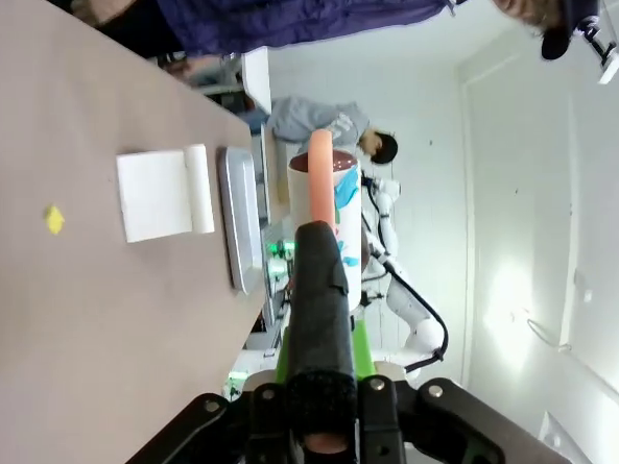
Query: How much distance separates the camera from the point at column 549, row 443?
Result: Maybe 222 centimeters.
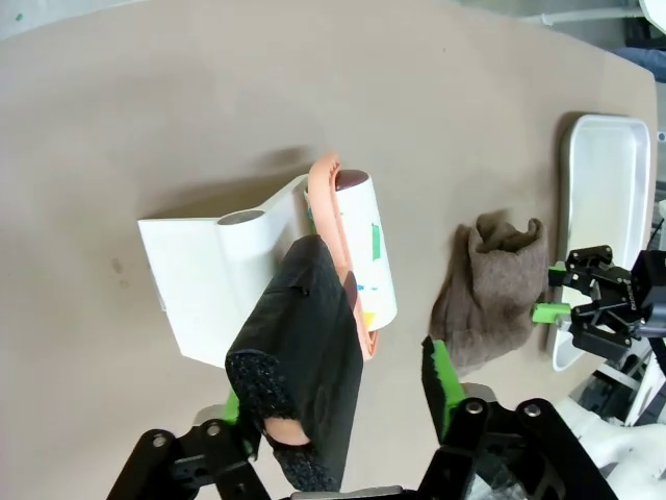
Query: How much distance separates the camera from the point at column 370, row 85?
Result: Maybe 26 centimeters.
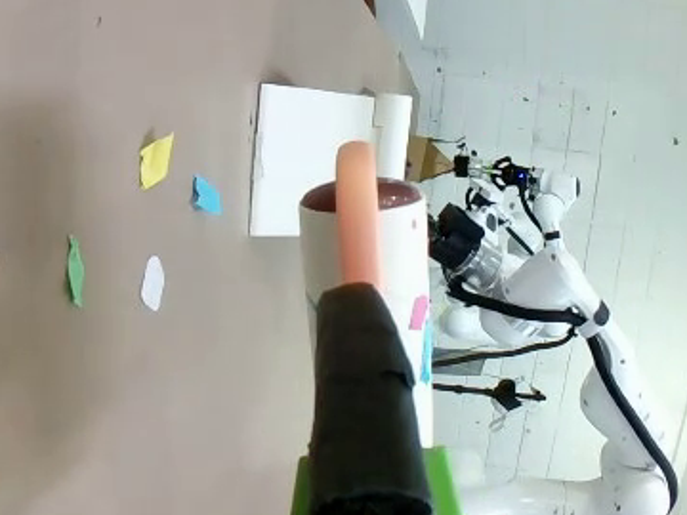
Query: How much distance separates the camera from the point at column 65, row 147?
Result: Maybe 23 centimeters.
